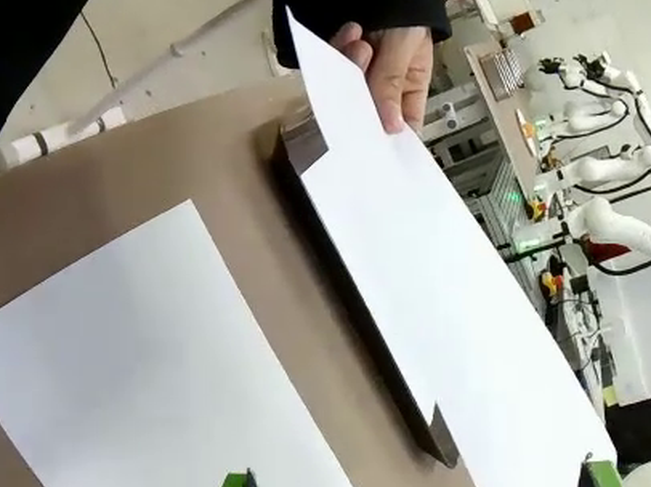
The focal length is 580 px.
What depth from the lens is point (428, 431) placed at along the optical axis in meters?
0.55

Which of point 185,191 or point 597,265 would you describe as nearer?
point 185,191

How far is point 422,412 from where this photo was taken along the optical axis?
1.943 ft

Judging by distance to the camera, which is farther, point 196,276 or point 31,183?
point 196,276

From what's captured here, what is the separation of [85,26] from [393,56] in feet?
5.09

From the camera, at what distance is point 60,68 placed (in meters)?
1.44

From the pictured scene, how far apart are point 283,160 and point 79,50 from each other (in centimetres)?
132.4

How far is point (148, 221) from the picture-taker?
365 millimetres

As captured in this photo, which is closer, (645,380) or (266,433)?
(266,433)

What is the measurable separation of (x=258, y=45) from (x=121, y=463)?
236.7 cm

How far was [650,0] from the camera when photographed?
4347 millimetres

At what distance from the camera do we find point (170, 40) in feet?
6.25

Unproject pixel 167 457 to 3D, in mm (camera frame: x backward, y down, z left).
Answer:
(-310, 120, 93)

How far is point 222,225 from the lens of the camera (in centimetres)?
42.8

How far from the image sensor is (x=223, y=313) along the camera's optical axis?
396mm

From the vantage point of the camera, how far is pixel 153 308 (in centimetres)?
34.4

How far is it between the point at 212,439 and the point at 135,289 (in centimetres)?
10.4

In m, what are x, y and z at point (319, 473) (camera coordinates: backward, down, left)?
(-0.421, 0.176, 0.007)

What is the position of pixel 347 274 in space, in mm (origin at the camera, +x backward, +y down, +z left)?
(-550, 29, -20)

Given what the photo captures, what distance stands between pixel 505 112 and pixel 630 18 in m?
3.50

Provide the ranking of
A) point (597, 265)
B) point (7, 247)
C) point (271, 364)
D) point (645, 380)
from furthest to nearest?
point (597, 265) → point (645, 380) → point (271, 364) → point (7, 247)

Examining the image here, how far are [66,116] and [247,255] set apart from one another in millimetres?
1215

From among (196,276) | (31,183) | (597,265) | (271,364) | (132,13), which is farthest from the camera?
(597,265)
